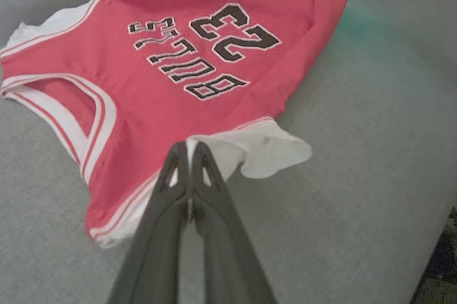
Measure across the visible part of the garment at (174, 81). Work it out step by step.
True size ≈ 33.5 cm
Endpoints: (56, 133), (342, 9)
Apparent size = √((342 − 56)² + (133 − 9)²) = 312 px
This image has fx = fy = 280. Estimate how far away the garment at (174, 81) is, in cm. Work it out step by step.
Distance = focal length × true size ÷ apparent size = 280 × 33.5 ÷ 312 = 30.1 cm
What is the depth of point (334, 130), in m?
0.276
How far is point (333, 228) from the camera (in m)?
0.228
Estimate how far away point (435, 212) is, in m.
0.251
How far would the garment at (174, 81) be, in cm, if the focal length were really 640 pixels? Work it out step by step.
Distance = focal length × true size ÷ apparent size = 640 × 33.5 ÷ 312 = 68.7 cm
